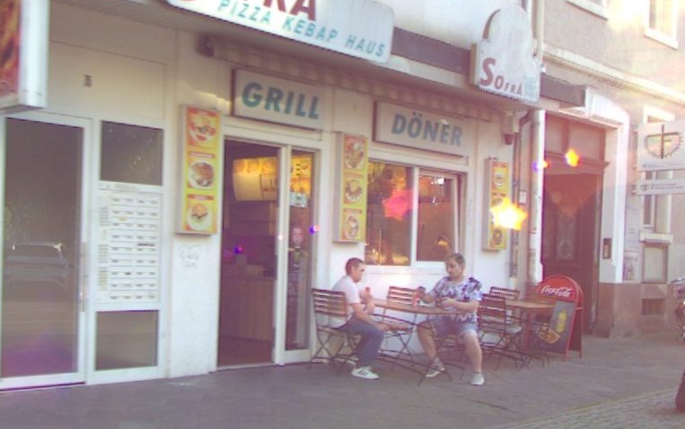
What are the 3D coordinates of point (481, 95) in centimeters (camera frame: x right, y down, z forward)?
(179, -152, 1273)

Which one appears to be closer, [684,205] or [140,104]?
[140,104]

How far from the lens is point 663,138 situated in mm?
16582

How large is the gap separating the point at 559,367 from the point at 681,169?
26.4 feet

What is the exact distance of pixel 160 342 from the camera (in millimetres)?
8371

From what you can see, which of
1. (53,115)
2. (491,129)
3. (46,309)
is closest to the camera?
(53,115)

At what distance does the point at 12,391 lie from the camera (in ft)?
23.0

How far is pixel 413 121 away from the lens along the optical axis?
37.9 ft

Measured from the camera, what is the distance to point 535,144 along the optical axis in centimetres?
1398

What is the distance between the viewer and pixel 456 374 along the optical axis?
33.3 feet

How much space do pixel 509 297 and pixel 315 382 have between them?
440cm

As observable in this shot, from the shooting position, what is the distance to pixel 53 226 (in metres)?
9.74

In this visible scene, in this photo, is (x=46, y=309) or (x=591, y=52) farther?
(x=591, y=52)

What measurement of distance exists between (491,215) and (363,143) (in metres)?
3.03

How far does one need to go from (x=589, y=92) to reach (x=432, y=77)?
4.75m

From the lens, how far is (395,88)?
1091 centimetres

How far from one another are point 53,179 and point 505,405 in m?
5.31

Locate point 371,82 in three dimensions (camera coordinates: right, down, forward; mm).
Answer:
(275, -1438, 10492)

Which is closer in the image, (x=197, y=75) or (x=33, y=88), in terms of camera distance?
(x=33, y=88)

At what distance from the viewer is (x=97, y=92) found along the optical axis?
787 centimetres

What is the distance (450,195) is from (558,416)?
16.2 feet

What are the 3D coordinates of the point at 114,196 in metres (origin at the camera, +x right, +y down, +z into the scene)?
(-2.10, -0.17, 7.99)

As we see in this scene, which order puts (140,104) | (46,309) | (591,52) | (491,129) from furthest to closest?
(591,52), (491,129), (46,309), (140,104)
